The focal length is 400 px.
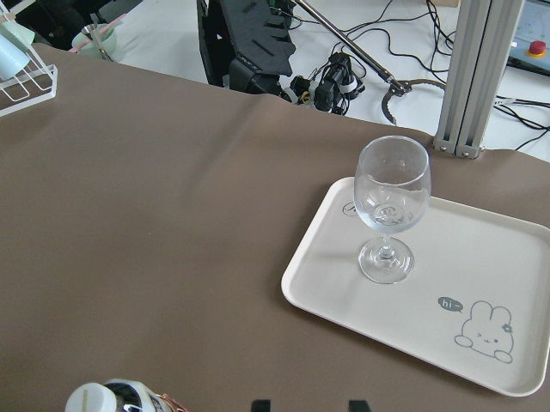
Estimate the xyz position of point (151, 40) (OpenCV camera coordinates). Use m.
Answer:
(-0.381, -0.503, 1.217)

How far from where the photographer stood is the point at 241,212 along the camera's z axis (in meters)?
0.624

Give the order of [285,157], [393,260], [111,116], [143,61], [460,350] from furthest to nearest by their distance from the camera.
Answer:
[143,61] > [111,116] > [285,157] > [393,260] > [460,350]

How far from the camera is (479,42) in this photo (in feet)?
1.523

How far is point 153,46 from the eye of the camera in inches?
47.01

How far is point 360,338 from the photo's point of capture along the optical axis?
1.560 feet

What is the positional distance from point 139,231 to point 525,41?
877mm

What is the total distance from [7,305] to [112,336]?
19.7cm

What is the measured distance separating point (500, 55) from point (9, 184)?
0.852 metres

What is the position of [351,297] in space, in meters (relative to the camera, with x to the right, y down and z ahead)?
(0.096, 0.118, 0.507)

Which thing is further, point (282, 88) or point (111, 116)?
point (282, 88)

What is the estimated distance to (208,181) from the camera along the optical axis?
677mm

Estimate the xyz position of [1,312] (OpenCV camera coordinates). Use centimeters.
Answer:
(-41.5, 16.2, 59.7)

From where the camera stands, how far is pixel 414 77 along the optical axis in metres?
0.897

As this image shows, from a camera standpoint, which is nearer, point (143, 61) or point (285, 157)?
point (285, 157)

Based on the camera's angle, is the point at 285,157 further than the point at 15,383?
Yes

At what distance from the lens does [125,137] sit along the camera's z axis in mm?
789

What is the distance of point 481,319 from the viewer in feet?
1.511

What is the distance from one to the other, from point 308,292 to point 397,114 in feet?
1.562

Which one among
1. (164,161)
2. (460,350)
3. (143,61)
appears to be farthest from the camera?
(143,61)

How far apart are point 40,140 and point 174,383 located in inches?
24.65

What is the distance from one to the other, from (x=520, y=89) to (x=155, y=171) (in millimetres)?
747

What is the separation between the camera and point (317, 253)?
0.554 meters
